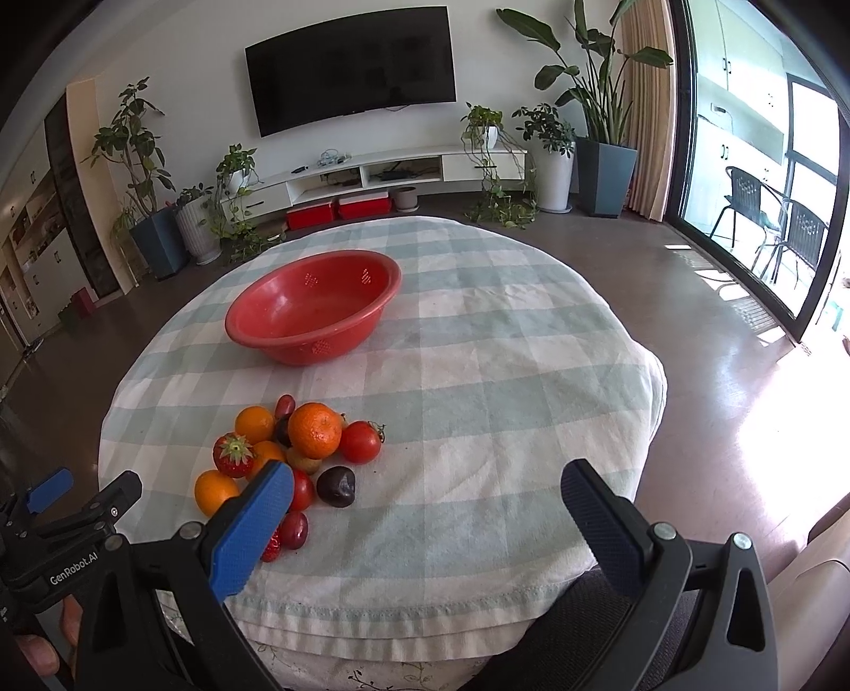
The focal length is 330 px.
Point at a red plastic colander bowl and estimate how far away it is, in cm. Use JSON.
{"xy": [320, 305], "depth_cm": 39.6}
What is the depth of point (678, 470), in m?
0.67
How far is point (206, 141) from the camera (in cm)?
153.2
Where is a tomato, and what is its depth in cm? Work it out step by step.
Position in the image: (361, 440)
Opposite edges: (356, 463), (366, 421)
Apparent size = √((366 − 356)² + (463 − 421)²) = 43 px
True size ≈ 3.2 cm
Depth = focal length × true size ÷ apparent size = 330 × 3.2 ÷ 43 = 24.6 cm
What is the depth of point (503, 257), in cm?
45.4
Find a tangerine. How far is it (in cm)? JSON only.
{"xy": [314, 426], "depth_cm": 20.6}
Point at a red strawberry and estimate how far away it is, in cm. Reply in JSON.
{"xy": [231, 449], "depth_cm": 19.0}
